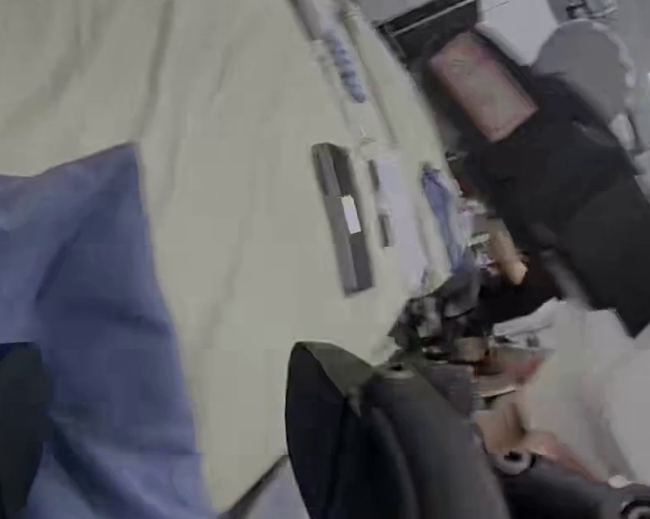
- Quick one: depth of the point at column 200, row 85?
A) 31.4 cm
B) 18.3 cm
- A
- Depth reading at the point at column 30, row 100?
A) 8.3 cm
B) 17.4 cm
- B
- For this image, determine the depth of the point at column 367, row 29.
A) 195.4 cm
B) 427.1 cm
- A
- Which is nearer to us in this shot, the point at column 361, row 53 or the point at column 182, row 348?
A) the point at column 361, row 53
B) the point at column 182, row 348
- B
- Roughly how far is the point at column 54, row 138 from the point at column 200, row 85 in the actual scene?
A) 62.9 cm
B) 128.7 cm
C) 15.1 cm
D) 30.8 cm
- C
